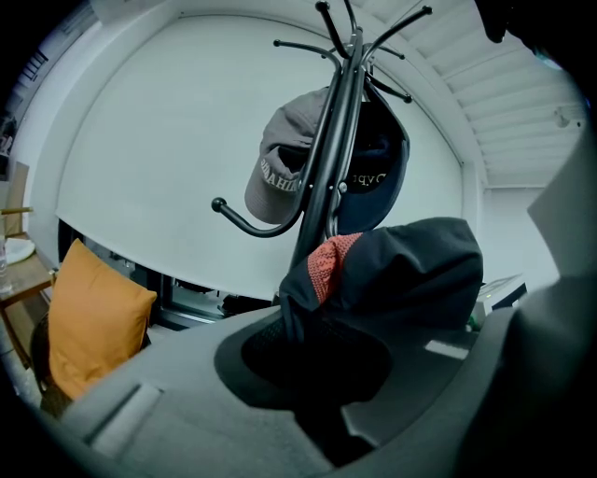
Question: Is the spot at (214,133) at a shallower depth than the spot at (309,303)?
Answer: no

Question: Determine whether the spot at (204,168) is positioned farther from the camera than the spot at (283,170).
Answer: yes

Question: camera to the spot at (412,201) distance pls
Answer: Its depth is about 75.1 cm.

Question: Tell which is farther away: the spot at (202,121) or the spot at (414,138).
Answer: The spot at (414,138) is further.

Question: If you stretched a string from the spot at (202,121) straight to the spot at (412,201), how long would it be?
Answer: Somewhere around 119.7 cm.

